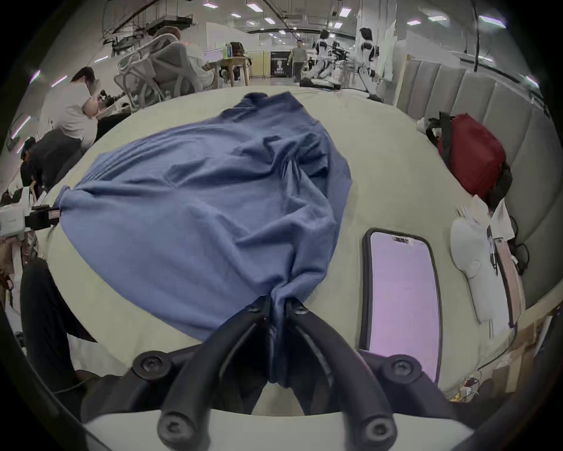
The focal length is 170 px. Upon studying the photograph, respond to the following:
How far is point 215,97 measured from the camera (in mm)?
546

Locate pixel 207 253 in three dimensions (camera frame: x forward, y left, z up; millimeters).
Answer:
(128, 61, -23)

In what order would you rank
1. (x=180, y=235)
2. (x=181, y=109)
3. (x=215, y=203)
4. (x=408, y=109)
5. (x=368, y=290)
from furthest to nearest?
(x=408, y=109)
(x=181, y=109)
(x=215, y=203)
(x=180, y=235)
(x=368, y=290)

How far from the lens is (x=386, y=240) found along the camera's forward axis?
12.9 cm

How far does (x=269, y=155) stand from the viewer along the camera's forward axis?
0.190m

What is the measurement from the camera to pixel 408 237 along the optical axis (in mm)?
131

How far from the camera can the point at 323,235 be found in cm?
12.3

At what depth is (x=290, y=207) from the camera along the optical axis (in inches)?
5.85

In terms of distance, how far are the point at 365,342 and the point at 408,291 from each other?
0.053 m

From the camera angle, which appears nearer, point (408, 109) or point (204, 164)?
point (204, 164)

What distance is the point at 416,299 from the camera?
9.5 cm

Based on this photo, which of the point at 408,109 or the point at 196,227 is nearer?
the point at 196,227

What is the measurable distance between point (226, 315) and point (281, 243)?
68mm

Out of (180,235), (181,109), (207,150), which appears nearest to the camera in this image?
(180,235)

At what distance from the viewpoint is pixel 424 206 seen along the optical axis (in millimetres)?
170

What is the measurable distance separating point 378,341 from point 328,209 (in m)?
0.111

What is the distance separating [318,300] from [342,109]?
0.533 meters

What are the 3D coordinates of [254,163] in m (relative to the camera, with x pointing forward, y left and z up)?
(0.189, 0.032, 0.074)

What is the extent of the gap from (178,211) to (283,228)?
0.112m

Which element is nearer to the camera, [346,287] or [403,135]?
[346,287]

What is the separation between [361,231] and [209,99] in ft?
2.432

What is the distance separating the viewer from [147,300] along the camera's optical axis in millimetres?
100

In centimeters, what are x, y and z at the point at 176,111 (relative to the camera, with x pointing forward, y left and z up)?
(46.0, 40.7, 44.2)
